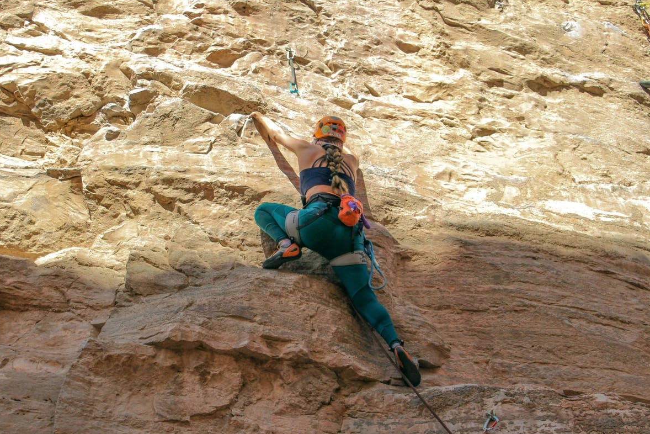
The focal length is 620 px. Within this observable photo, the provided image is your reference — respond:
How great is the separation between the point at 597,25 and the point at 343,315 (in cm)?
619

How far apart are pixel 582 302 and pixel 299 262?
2084 millimetres

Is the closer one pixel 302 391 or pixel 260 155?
pixel 302 391

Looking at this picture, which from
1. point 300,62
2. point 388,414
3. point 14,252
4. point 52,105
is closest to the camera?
point 388,414

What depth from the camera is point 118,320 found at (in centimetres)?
371

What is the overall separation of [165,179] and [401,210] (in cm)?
188

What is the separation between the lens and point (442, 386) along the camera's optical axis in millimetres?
3723

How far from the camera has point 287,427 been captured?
3.29 meters

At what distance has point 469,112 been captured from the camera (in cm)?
635

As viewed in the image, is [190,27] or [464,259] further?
[190,27]

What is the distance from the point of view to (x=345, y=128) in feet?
16.0

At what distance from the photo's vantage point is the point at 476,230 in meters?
4.99

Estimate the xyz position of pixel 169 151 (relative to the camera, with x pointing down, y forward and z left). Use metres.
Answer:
(-0.51, 4.86, 1.21)

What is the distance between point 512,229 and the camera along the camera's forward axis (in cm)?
504

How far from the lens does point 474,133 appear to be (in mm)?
6156

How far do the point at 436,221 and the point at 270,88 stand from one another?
2037 mm

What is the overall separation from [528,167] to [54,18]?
15.4 feet

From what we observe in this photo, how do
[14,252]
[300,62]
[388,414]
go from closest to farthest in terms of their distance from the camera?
1. [388,414]
2. [14,252]
3. [300,62]

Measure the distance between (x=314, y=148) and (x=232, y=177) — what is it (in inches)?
26.6

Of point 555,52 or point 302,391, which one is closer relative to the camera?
point 302,391

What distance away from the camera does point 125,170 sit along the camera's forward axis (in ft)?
15.3

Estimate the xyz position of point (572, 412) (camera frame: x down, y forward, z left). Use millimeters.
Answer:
(1088, 3483, -1381)

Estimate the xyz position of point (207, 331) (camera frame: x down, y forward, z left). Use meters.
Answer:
(0.64, 3.49, 0.66)
